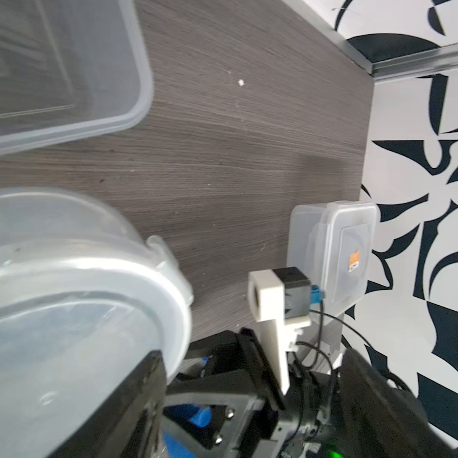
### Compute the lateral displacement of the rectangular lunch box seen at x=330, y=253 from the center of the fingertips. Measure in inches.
4.7 inches to the right

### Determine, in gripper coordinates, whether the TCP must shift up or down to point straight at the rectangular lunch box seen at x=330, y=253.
down

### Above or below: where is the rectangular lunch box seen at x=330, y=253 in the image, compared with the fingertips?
above

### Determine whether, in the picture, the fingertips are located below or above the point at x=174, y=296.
below

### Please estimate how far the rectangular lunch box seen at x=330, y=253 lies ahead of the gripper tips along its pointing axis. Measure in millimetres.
247 millimetres

